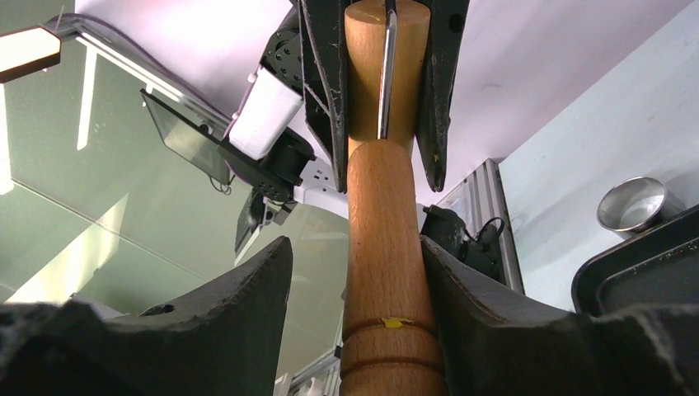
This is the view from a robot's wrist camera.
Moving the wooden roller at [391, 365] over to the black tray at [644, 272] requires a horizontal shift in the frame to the right.
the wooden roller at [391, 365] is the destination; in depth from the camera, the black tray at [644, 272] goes closer
